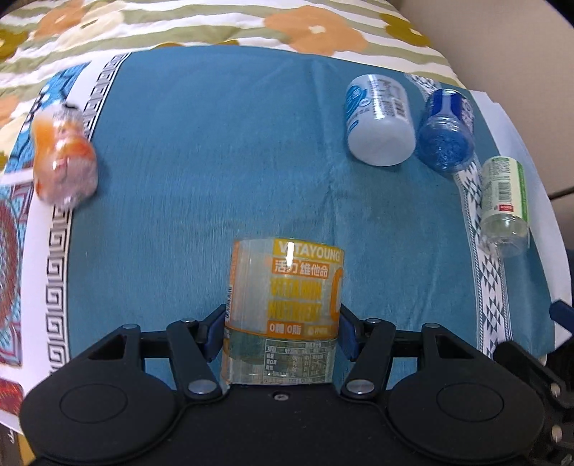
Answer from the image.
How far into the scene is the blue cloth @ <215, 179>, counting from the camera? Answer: 8.4 inches
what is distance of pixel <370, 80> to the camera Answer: 8.1 inches
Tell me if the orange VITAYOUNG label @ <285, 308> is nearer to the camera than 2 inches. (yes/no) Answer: no
